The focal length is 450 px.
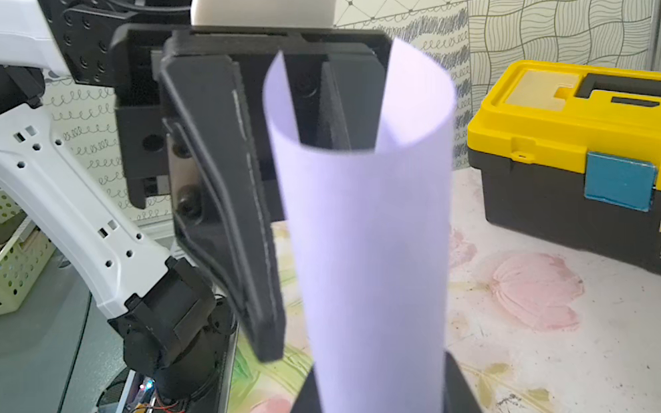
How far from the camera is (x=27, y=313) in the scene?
28.51 inches

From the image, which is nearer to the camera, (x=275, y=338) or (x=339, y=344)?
(x=339, y=344)

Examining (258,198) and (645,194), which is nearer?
(258,198)

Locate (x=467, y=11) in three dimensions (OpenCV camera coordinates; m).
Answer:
(0.212, -0.281, 0.639)

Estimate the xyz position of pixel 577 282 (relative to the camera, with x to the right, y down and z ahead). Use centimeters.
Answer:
(30.2, 8.4, 54.0)

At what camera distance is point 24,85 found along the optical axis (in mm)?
418

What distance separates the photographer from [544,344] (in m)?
0.498

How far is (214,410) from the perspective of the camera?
0.538m

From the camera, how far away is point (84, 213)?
45.2 cm

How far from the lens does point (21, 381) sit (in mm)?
637

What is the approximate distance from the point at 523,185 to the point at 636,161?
135mm

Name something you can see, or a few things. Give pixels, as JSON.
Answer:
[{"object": "curled paper", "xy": [366, 229]}]

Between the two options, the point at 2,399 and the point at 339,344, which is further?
the point at 2,399

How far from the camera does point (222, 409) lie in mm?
545

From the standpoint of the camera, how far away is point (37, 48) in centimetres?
28.4

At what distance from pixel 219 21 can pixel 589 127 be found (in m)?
0.438

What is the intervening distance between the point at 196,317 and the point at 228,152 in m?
0.414

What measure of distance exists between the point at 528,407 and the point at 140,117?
0.447 m
